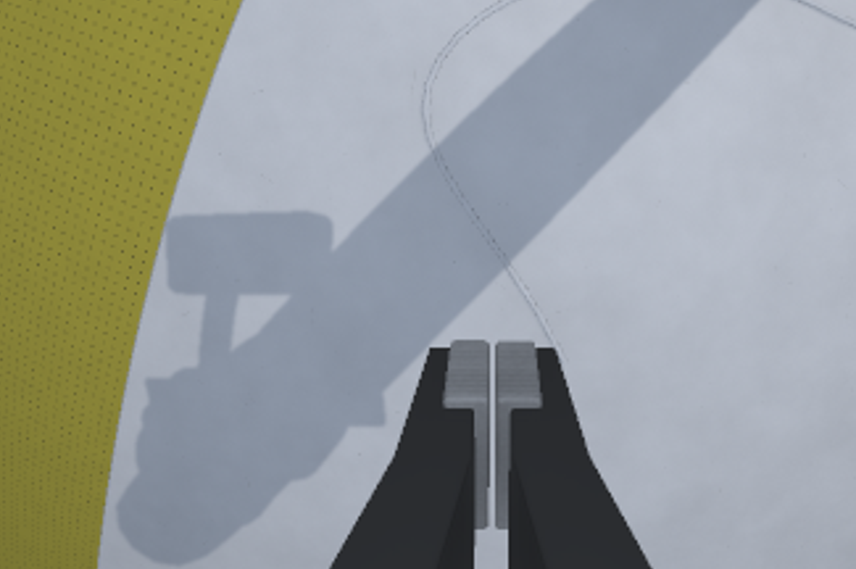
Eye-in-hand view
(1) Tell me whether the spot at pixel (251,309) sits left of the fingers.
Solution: yes
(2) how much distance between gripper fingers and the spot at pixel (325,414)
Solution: 34.1 centimetres
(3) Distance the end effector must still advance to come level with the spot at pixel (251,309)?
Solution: 27.0 centimetres
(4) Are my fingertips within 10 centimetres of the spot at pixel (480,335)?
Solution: no
